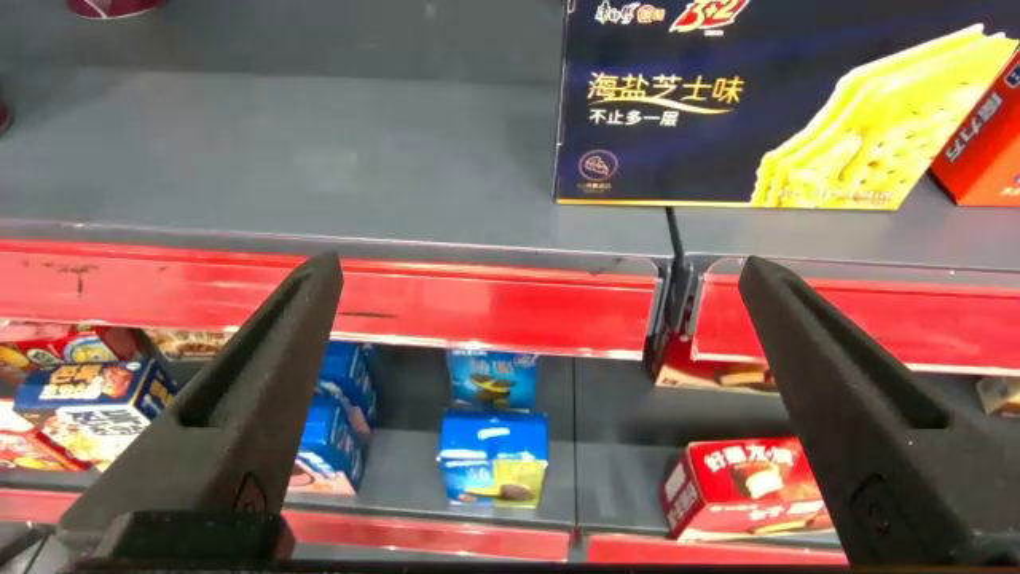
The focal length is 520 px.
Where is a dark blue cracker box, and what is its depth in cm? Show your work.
Position in the image: (494, 444)
Endpoints: (438, 456), (546, 461)
Apparent size = sqrt((546 - 438)^2 + (461 - 456)^2) = 108 px
Physical size ≈ 9.8 cm
Distance from the camera = focal length * physical size / apparent size = 520 * 9.8 / 108 = 47.2 cm
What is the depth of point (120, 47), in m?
0.358
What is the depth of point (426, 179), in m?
0.267
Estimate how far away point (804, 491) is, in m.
0.480
